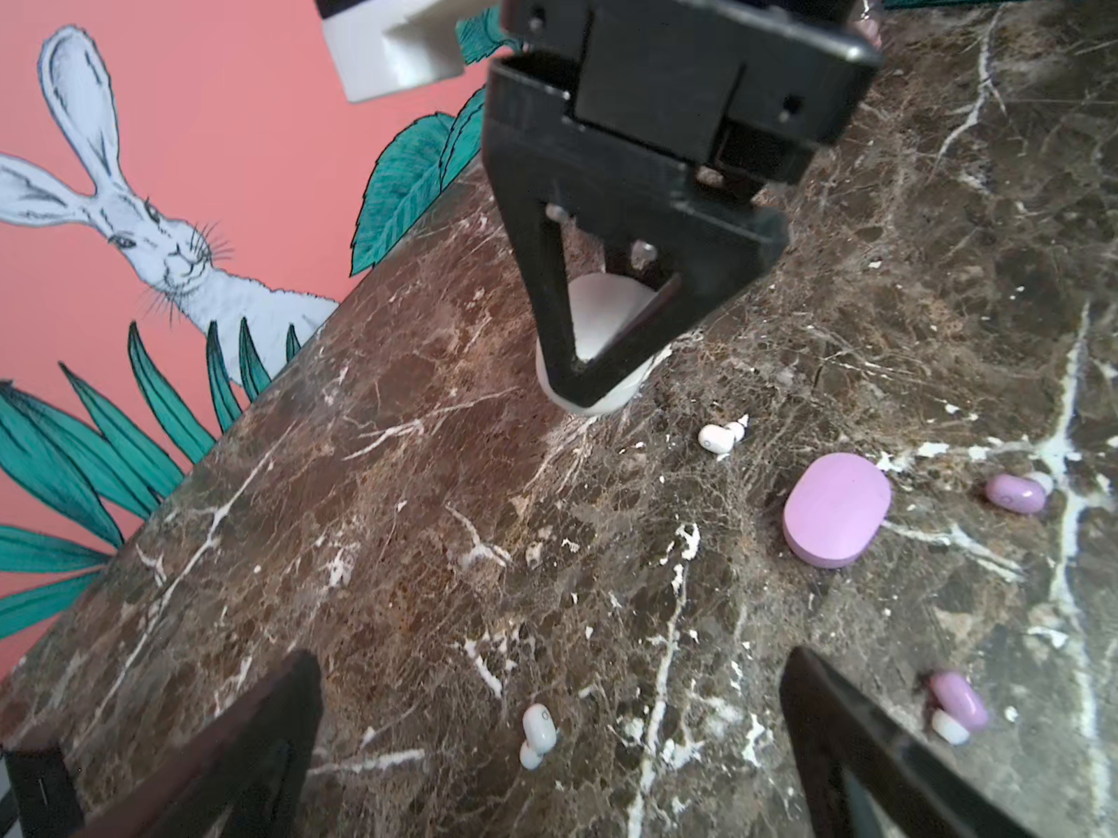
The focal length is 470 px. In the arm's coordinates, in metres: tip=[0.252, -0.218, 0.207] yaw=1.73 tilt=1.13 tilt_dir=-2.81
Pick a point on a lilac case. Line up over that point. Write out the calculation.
Lilac case: pixel (836, 504)
Where the gripper would land: (673, 732)
Gap right in the picture ≈ 0.104 m
Gap up in the picture ≈ 0.090 m
Picture right, in the arm's axes = (cos(yaw), sin(yaw)) = (cos(1.73), sin(1.73)) = (-0.159, 0.987)
Picture up, in the arm's axes = (-sin(yaw), cos(yaw)) = (-0.987, -0.159)
Move = gap right · picture right + gap up · picture up = 0.104 · (-0.159, 0.987) + 0.090 · (-0.987, -0.159) = (-0.105, 0.088) m
Target = tip + move = (0.252, -0.218) + (-0.105, 0.088) = (0.147, -0.130) m
Length of the move = √((-0.105)² + 0.088²) = 0.137 m
Lined up to begin with (within 0.02 m)? 0.137 ≥ 0.02, so no
